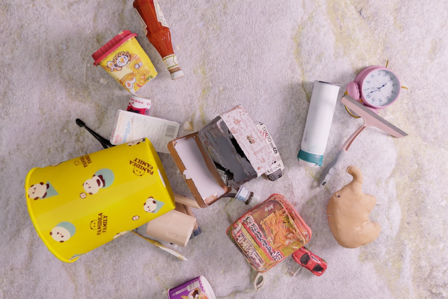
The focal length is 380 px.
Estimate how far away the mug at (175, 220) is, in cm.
98.7
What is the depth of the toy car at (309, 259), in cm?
107.0
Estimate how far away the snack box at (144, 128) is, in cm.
95.6
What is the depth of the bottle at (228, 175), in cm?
101.7
